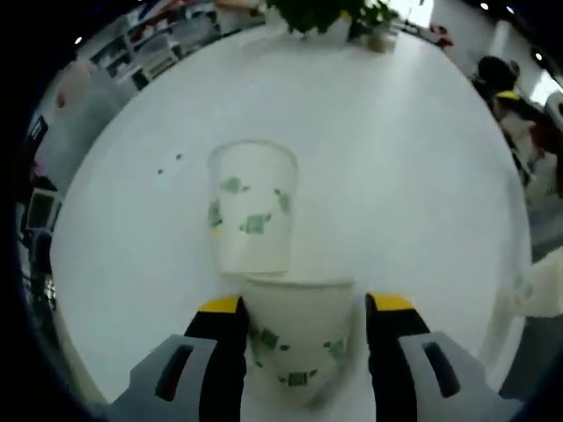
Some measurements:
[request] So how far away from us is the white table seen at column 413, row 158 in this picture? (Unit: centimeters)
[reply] 19.2 centimeters
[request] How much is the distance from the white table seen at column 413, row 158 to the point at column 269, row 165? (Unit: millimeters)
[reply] 179 millimeters
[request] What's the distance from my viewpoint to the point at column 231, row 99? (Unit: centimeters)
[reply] 25.3 centimeters
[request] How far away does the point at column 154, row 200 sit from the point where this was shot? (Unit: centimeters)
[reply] 18.0 centimeters
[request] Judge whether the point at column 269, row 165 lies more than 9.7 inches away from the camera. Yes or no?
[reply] No
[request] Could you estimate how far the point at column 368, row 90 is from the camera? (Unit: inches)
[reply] 10.1 inches
